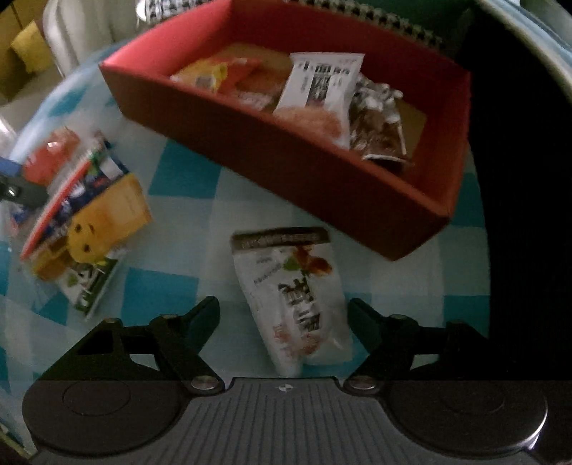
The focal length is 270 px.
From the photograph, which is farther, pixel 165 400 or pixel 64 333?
pixel 64 333

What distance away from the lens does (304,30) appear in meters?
0.22

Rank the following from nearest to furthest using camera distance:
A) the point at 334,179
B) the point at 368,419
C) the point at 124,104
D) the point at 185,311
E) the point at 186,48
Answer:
the point at 368,419, the point at 334,179, the point at 185,311, the point at 124,104, the point at 186,48

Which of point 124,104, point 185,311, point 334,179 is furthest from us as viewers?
point 124,104

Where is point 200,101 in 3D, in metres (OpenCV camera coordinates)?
(-0.050, -0.083, 0.135)

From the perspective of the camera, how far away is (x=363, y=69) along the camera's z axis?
0.23 m

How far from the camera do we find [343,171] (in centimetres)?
12.4

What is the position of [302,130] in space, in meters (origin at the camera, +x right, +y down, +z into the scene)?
(0.008, -0.054, 0.119)

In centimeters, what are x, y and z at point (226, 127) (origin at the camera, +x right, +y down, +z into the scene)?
(-3.5, -6.9, 14.5)

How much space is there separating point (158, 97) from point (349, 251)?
0.566ft

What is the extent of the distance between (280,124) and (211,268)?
99 mm

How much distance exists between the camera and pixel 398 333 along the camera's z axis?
3.23 inches

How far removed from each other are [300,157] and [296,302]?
77mm

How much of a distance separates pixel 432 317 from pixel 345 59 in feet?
0.75

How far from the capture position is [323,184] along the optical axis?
5.62 inches

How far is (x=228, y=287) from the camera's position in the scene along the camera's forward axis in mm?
165

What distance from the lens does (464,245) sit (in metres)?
0.18

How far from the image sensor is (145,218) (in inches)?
5.93

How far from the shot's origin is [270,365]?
0.495ft

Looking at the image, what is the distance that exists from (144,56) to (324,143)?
0.21m

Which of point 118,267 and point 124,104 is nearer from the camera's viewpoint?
point 118,267

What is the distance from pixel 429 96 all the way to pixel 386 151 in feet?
0.35

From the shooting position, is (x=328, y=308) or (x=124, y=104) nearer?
(x=328, y=308)
